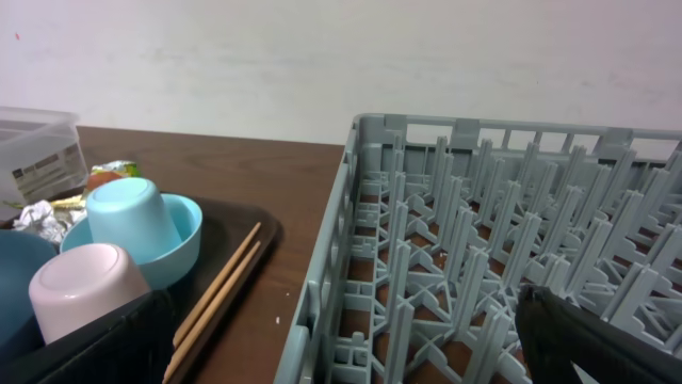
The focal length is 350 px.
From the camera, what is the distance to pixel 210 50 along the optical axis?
58.2 centimetres

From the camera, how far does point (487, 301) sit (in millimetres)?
290

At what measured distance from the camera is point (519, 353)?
256 millimetres

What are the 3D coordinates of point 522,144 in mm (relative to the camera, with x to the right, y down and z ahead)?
(274, -68, 511)

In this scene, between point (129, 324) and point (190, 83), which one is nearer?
point (129, 324)

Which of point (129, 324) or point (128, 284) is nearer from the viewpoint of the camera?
point (129, 324)

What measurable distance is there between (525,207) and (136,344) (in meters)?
0.45

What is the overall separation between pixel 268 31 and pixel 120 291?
46.0 cm

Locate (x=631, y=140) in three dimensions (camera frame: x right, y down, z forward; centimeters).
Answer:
(35.0, -6.0, 40.8)

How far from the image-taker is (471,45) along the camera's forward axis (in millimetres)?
513

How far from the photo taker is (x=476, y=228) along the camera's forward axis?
1.310ft

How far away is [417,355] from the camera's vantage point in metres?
0.25

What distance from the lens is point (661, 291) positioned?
0.31 m

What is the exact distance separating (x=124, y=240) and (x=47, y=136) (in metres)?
0.24

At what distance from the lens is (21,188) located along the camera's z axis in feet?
1.30

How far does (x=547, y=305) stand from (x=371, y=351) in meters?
0.20

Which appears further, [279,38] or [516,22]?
[279,38]

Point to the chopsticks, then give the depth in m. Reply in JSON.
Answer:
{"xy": [218, 293], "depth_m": 0.307}
